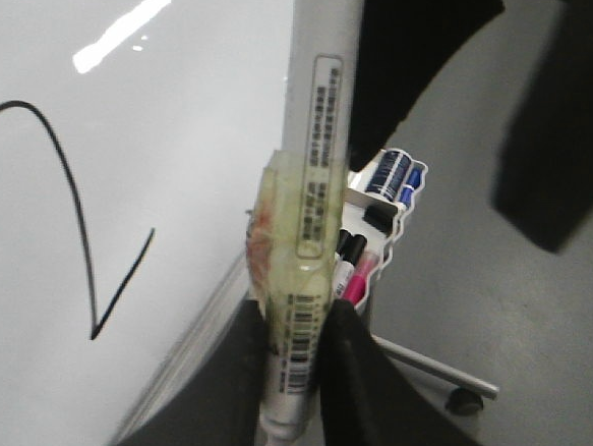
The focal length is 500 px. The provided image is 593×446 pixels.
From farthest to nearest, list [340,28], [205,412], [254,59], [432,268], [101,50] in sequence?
1. [432,268]
2. [254,59]
3. [101,50]
4. [340,28]
5. [205,412]

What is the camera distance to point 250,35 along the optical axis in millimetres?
330

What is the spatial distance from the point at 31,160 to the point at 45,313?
0.219ft

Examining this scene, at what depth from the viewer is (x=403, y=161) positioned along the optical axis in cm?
61.8

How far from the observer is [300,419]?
0.358 ft

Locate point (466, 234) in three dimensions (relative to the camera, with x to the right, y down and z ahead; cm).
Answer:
(44.1, 3.0, 131.1)

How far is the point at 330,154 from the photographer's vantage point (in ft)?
0.325

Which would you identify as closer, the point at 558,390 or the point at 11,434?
the point at 11,434

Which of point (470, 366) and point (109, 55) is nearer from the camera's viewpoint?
point (109, 55)

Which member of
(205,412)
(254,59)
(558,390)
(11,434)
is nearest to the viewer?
(205,412)

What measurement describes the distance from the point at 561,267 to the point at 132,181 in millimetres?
1229

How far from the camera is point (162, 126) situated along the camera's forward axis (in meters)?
0.271

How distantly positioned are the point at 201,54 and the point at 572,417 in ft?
3.486

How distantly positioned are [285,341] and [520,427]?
108.0 centimetres

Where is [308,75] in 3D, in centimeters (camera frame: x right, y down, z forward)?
(0.2, -2.8, 9.5)

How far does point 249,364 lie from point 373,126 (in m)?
0.073

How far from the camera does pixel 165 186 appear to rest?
0.881 ft

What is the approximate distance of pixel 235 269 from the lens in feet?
0.987

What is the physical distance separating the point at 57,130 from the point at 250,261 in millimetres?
163

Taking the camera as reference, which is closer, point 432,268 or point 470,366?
point 470,366

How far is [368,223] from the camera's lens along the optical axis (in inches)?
21.27

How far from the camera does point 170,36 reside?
28.1 centimetres

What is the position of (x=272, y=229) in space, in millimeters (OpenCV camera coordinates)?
(-5, 1, 105)
